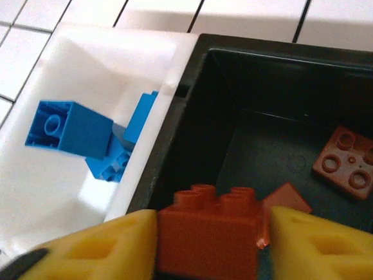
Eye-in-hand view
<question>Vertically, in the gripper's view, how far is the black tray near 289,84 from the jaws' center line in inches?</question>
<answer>up 1.4</answer>
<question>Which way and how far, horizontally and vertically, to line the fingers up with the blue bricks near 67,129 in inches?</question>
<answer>left 3.5 / up 0.1</answer>
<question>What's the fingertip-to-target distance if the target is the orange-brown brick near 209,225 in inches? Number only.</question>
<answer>0.6</answer>
